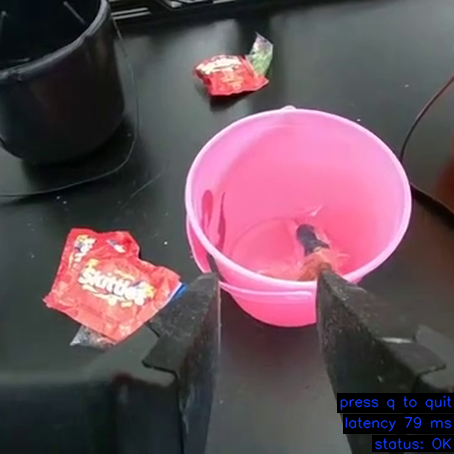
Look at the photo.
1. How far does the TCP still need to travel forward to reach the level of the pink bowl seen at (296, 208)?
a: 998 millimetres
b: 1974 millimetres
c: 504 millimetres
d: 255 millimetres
d: 255 millimetres
